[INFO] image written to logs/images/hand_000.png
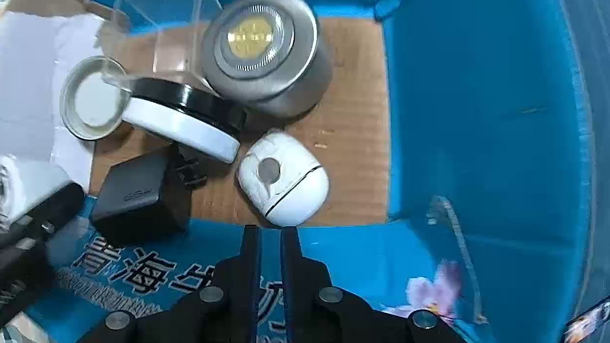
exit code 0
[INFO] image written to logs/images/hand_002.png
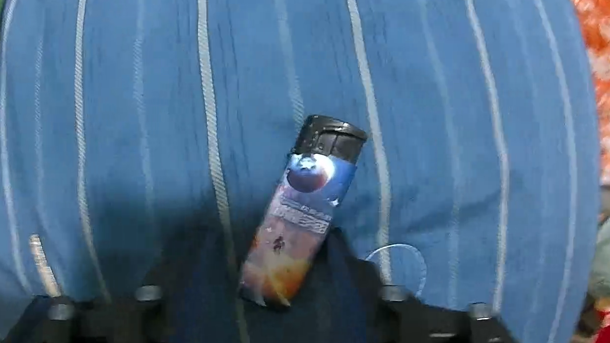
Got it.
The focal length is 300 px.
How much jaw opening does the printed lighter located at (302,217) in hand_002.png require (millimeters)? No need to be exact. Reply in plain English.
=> Edge to edge, the printed lighter located at (302,217) in hand_002.png spans 24 millimeters.
